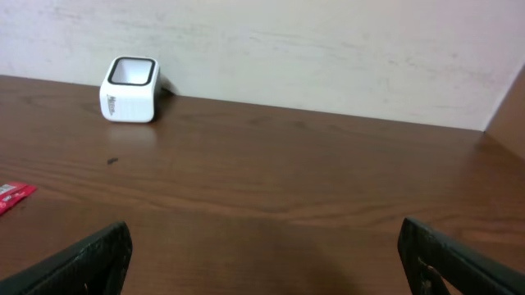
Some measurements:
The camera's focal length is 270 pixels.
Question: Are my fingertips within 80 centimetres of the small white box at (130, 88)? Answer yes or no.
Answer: yes

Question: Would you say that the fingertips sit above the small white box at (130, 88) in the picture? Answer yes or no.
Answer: no

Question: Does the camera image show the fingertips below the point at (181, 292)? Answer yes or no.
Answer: no

